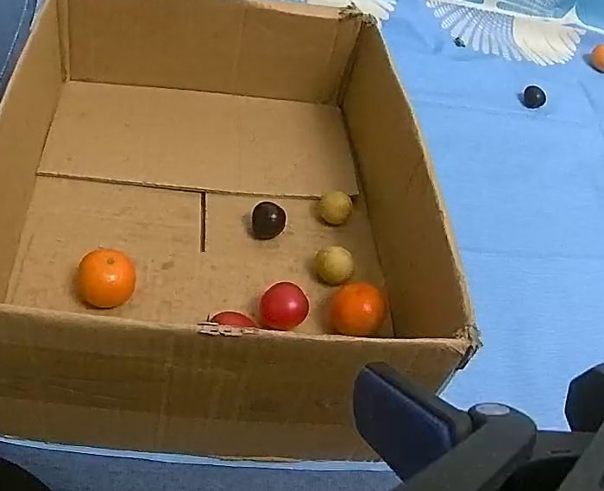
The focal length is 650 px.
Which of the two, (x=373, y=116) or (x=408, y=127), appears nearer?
(x=408, y=127)

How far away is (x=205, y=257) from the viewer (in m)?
0.45

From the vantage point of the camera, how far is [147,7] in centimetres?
50.8

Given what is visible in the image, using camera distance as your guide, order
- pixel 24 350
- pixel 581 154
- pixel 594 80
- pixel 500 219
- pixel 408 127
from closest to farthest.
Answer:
pixel 24 350, pixel 408 127, pixel 500 219, pixel 581 154, pixel 594 80

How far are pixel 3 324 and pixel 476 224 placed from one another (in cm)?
42.2

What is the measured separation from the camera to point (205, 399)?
335mm

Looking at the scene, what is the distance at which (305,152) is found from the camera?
0.55m

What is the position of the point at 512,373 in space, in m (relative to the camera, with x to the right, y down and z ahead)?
(0.165, 0.097, 0.469)

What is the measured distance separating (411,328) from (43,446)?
24.3 centimetres

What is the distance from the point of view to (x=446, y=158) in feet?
2.05

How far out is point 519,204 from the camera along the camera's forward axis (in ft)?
1.97

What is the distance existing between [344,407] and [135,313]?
150 millimetres

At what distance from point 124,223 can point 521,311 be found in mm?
327

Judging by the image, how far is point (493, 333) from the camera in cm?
49.2

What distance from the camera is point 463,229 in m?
0.56

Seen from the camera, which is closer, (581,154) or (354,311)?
(354,311)

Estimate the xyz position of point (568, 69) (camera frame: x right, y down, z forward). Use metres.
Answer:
(0.371, -0.226, 0.796)

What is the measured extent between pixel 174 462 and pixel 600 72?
0.76m

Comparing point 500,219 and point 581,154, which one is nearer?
point 500,219

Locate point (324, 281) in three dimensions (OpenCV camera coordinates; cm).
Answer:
(1.6, 2.6, 45.7)

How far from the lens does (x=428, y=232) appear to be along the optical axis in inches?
15.63

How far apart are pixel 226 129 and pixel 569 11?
64.1 centimetres

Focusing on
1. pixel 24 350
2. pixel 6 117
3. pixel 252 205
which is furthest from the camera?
pixel 252 205
